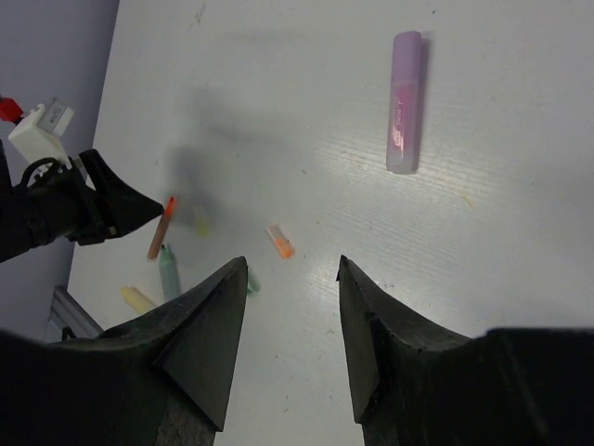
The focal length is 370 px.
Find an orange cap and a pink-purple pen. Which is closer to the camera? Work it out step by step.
Orange cap: at (280, 242), depth ≈ 39.3 cm
Pink-purple pen: at (406, 103), depth ≈ 30.6 cm
Comparison: 30.6 < 39.3
Answer: pink-purple pen
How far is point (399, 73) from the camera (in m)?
0.310
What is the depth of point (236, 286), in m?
0.128
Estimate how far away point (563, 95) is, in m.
0.254
